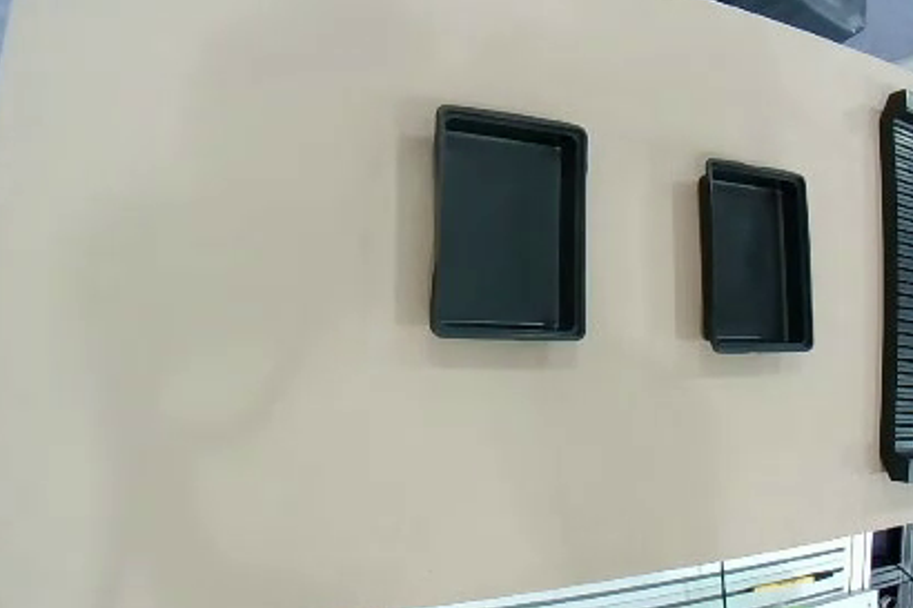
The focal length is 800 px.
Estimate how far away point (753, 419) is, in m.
0.817
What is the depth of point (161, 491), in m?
0.551
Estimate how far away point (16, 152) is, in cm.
48.8
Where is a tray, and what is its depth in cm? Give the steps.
Location: (511, 174)
Endpoints: (437, 221), (582, 225)
Size in the image = √((582 - 437)² + (225 - 221)²) = 145 px
True size ≈ 12.5 cm
Depth = focal length × true size / size in the image = 800 × 12.5 / 145 = 69.0 cm
